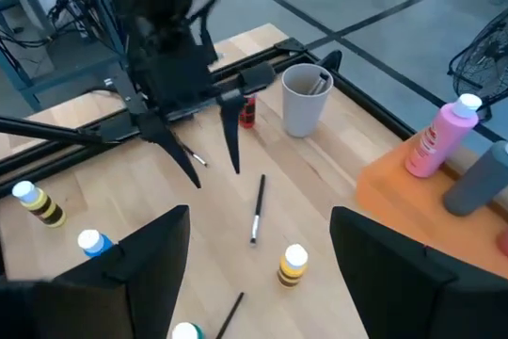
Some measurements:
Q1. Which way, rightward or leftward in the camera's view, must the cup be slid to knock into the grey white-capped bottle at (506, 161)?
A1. rightward

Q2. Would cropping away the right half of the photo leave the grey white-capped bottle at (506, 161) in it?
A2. no

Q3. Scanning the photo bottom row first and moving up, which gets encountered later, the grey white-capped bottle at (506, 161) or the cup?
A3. the cup

